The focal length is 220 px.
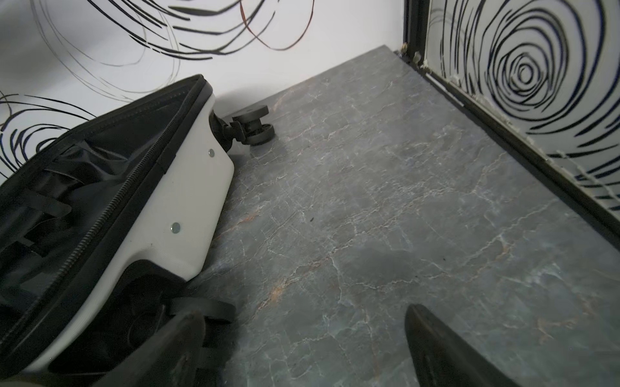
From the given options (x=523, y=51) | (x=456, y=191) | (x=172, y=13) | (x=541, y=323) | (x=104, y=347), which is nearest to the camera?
(x=541, y=323)

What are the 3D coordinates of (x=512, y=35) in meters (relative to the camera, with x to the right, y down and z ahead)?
(0.230, -0.162, 0.238)

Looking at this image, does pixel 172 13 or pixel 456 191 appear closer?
pixel 456 191

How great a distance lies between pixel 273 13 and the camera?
35.8cm

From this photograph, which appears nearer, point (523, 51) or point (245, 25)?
point (523, 51)

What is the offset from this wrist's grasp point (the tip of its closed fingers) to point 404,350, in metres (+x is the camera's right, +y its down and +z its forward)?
(0.072, 0.055, 0.061)

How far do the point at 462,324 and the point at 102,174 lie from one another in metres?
0.58

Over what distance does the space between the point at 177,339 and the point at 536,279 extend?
224 mm

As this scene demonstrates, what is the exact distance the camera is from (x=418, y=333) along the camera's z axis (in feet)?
0.29

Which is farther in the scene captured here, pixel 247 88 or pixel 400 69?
pixel 247 88

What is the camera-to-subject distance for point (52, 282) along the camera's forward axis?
5.12 inches

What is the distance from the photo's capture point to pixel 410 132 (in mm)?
268

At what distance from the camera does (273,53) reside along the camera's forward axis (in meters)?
0.40

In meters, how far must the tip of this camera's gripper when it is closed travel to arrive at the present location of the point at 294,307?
0.11

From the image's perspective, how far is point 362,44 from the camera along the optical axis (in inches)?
15.96

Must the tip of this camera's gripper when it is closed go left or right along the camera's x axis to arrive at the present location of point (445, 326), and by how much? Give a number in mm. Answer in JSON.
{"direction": "right", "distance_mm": 50}

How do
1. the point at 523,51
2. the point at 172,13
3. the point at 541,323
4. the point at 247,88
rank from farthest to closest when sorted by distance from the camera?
the point at 247,88 → the point at 172,13 → the point at 523,51 → the point at 541,323

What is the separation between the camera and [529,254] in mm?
162

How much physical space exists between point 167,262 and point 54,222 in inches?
11.75

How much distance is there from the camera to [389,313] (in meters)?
0.17

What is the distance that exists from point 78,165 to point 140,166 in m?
0.36

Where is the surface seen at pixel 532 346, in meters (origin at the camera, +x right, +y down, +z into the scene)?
(0.144, 0.091, 0.137)

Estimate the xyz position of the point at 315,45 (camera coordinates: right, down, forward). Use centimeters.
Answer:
(2.1, -25.2, 39.6)

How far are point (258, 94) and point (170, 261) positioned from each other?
0.35 metres

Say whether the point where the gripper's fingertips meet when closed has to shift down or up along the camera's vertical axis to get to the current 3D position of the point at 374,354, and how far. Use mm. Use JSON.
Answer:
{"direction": "down", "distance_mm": 61}

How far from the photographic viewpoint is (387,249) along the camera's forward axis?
19.9 centimetres

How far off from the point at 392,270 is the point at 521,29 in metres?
0.27
